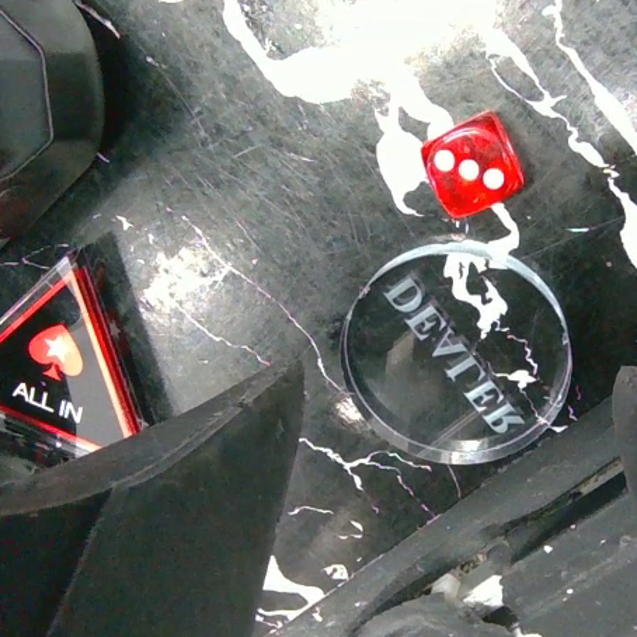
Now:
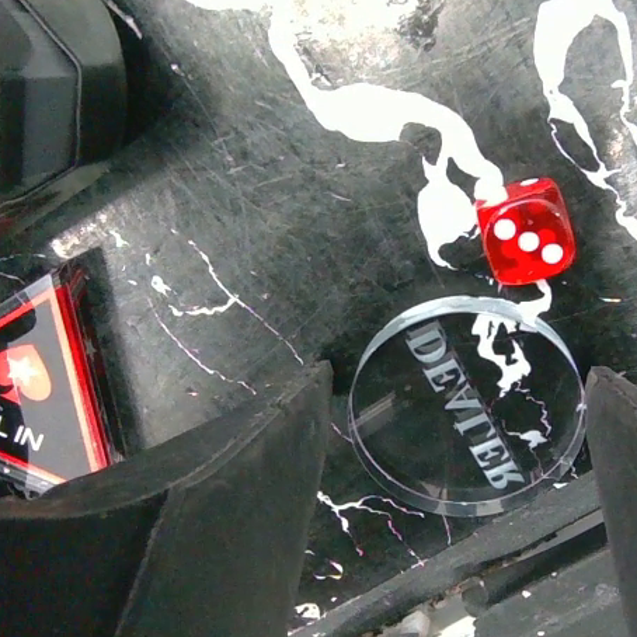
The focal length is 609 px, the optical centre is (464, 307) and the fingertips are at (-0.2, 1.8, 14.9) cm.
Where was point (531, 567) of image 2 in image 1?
[552, 522]
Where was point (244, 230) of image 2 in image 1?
[228, 201]
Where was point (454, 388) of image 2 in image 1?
[437, 334]
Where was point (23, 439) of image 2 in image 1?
[66, 413]
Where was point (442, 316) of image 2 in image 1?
[413, 261]
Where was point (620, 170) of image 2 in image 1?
[566, 96]
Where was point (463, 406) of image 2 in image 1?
[449, 351]
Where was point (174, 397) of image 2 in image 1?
[190, 367]
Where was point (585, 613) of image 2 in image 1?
[612, 568]
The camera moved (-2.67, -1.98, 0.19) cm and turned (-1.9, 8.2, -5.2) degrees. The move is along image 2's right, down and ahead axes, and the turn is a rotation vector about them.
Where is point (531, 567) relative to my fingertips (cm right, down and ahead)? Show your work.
Match in image 1: (552, 522)
Lens distortion: small
With the camera's turn undone = (552, 522) rotated by (1.9, -8.2, 5.2) degrees = (445, 501)
Disparity in x = 445 - 531 = -86 px
Pixels from centre = 445 - 464 = -19 px
Depth = (focal length × move right - pixels from centre × move ahead) / disparity = (609 × (-2.67) - (-19) × 0.19) / (-86) = (-1626.03 - (-3.61)) / (-86) = -1622.42 / (-86) = 18.9 cm
Right of the camera = (x - centre x) × depth / focal length = (531 - 464) × 18.9 / 609 = 2.1 cm
Down from the camera = (y - centre y) × depth / focal length = (567 - 307) × 18.9 / 609 = 8.1 cm
Offset = (right, down, depth) - fingertips = (2.1, 8.1, 18.9) - (-0.2, 1.8, 14.9) = (2.3, 6.3, 4.0) cm
Between the fingers? no
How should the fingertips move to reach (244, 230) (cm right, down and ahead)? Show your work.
Match in image 1: (228, 201)
Lens distortion: small
With the camera's turn undone = (228, 201) rotated by (1.9, -8.2, 5.2) degrees = (132, 145)
Disparity in x = 132 - 244 = -112 px
Pixels from centre = 132 - 464 = -332 px
Depth = (focal length × move right - pixels from centre × move ahead) / disparity = (609 × (-2.67) - (-332) × 0.19) / (-112) = (-1626.03 - (-63.08)) / (-112) = -1562.95 / (-112) = 14.0 cm
Right of the camera = (x - centre x) × depth / focal length = (244 - 464) × 14.0 / 609 = -5.1 cm
Down from the camera = (y - centre y) × depth / focal length = (230 - 307) × 14.0 / 609 = -1.8 cm
Offset = (right, down, depth) - fingertips = (-5.1, -1.8, 14.0) - (-0.2, 1.8, 14.9) = (-4.9, -3.6, -0.9) cm
Between the fingers? no
